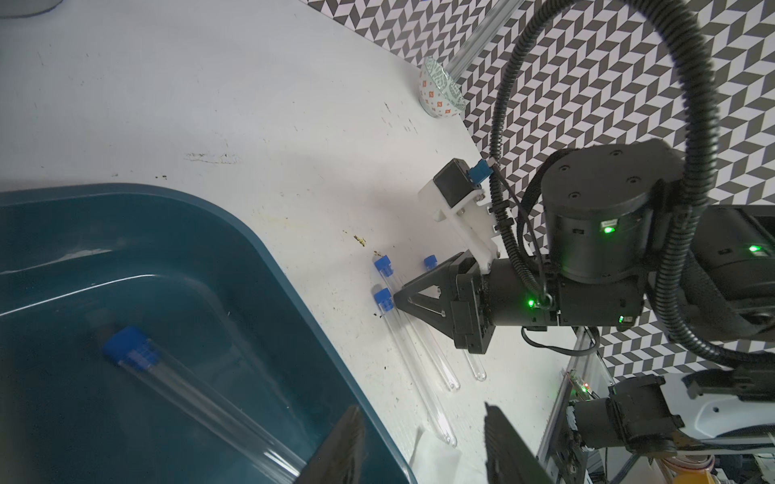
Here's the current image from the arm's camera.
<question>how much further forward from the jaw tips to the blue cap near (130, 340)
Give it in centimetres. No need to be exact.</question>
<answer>5 centimetres</answer>
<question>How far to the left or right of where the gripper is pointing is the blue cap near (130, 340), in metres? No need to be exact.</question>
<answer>0.15 metres left</answer>
